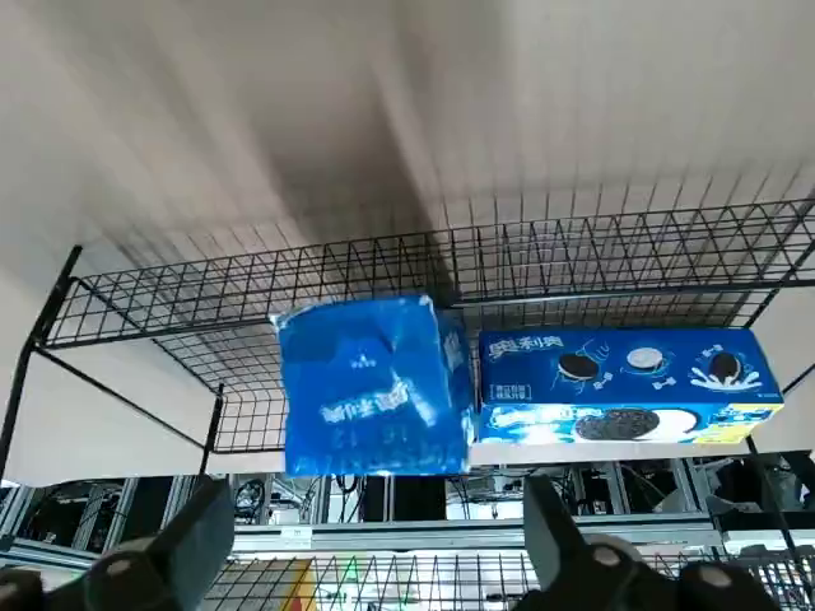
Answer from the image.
(1) In the camera view, which horizontal direction from the box at column 555, row 385 is the gripper in?
a. left
b. right
Solution: a.
(2) Going straight, would the gripper go more than 1.3 inches wide of the blue pack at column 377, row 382?
a. No
b. Yes
Solution: a.
